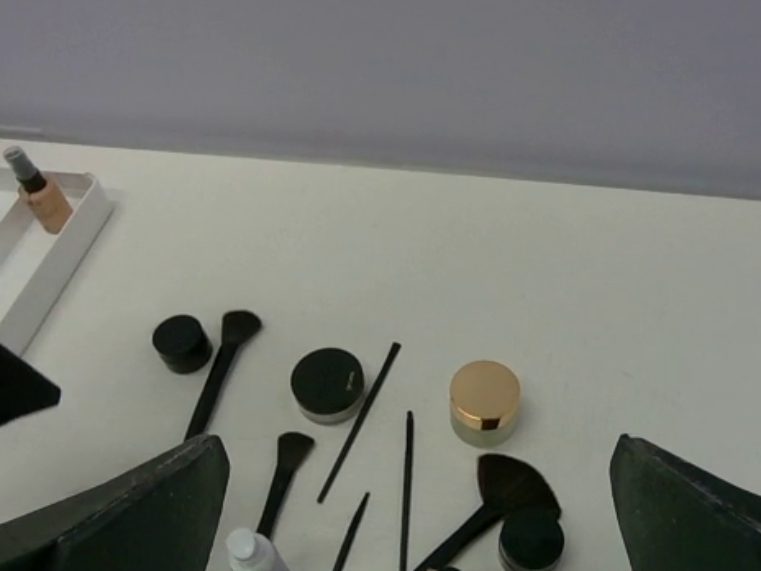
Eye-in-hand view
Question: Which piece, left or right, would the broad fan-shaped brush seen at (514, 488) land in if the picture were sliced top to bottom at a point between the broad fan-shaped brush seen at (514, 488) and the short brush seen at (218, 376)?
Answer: right

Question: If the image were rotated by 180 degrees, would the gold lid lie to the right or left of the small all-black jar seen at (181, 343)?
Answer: left

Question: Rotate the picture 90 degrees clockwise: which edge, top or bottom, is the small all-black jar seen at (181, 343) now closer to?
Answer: top

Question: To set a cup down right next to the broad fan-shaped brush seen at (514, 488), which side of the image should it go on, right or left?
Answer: right

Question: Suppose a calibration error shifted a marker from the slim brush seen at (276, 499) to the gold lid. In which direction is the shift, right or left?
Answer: right

